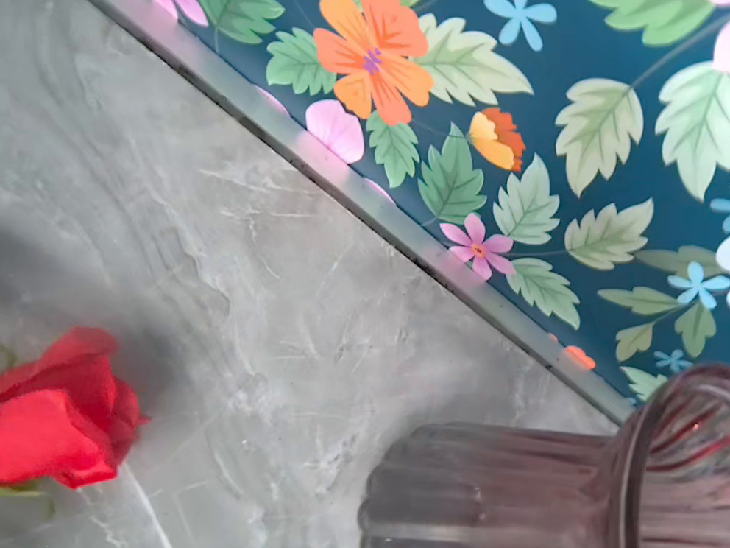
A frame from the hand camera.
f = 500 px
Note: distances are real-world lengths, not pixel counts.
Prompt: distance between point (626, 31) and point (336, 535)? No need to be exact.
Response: 29 cm.

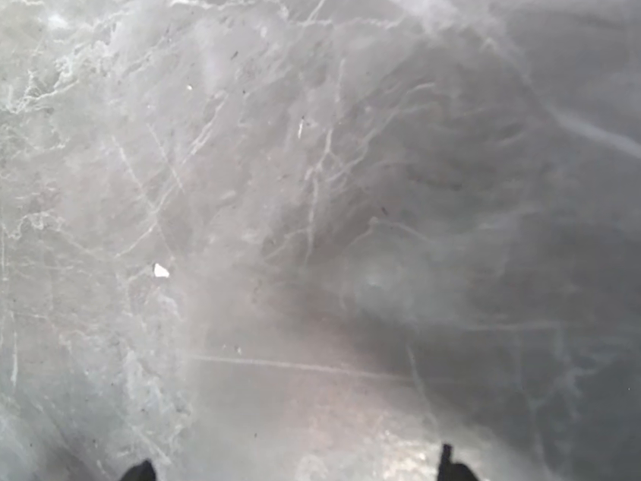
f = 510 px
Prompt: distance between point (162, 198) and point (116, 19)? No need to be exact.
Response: 6 cm.

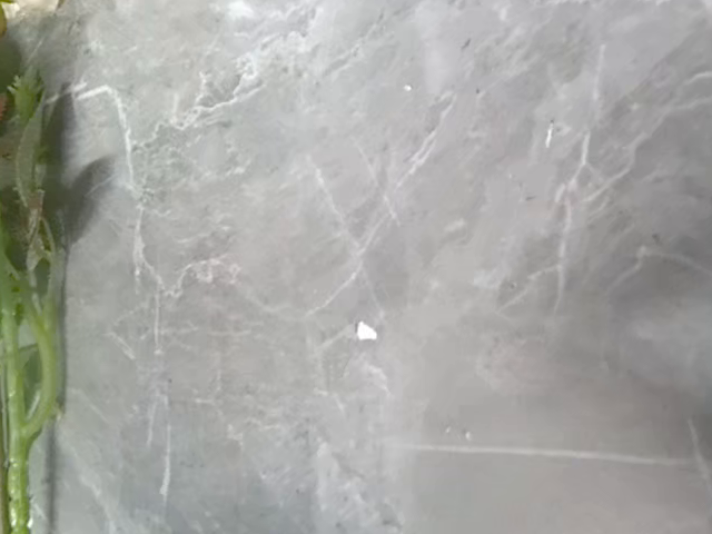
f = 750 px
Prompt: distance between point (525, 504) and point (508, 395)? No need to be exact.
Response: 2 cm.

